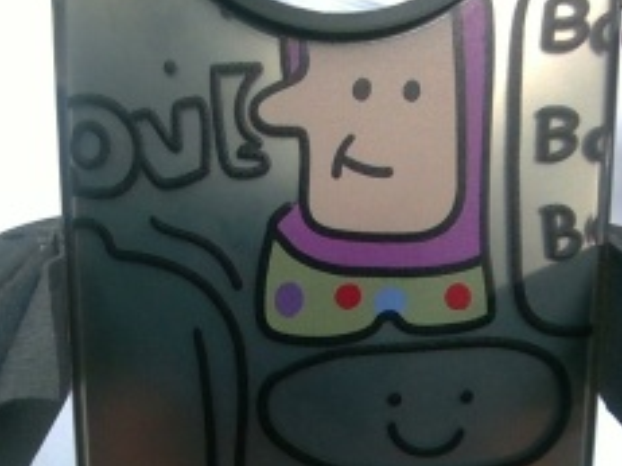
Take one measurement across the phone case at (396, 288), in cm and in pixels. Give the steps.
Actual span ≈ 7.3 cm
Endpoints: (71, 288), (591, 288)
Span in pixels = 591 - 71 = 520 px
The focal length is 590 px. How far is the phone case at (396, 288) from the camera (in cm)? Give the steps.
Depth = focal length × actual span / span in pixels = 590 × 7.3 / 520 = 8.3 cm
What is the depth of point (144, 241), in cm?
7.8
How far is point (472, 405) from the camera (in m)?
0.085
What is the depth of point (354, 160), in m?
0.078
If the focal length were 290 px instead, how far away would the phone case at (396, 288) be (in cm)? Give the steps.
Depth = focal length × actual span / span in pixels = 290 × 7.3 / 520 = 4.1 cm
